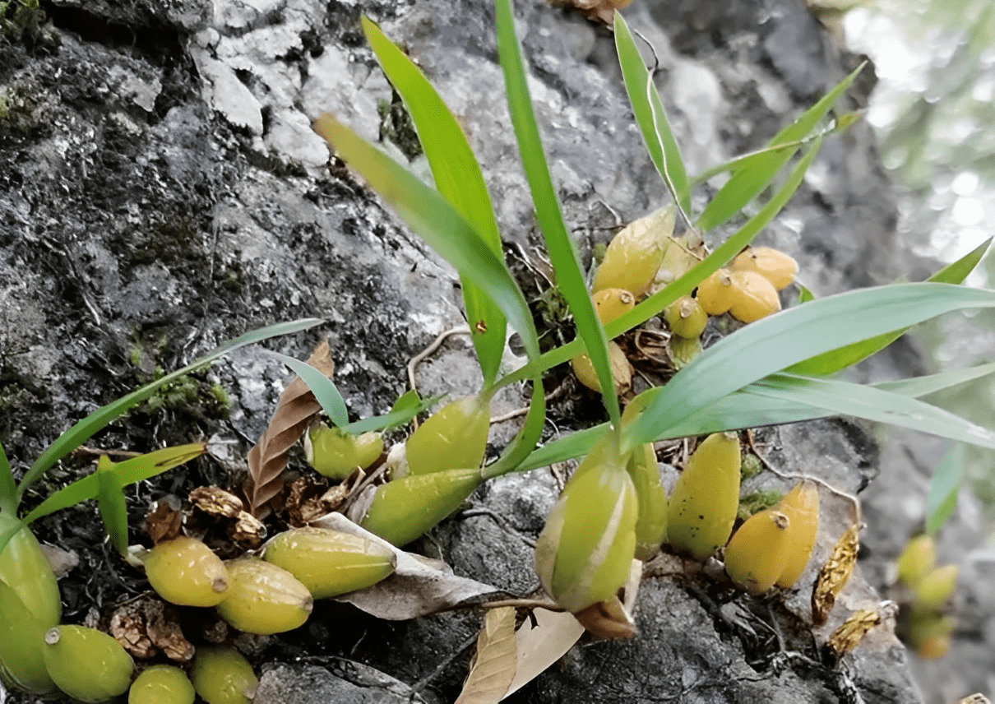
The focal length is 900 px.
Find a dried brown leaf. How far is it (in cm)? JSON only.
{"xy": [407, 581], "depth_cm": 24.7}
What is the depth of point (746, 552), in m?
0.260
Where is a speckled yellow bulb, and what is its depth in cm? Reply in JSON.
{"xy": [705, 497], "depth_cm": 25.0}
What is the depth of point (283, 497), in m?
0.265
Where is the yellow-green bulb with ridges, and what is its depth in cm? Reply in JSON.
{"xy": [330, 560], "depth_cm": 23.6}
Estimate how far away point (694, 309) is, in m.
0.329
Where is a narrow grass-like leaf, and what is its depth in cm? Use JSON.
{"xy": [450, 184], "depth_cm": 21.9}
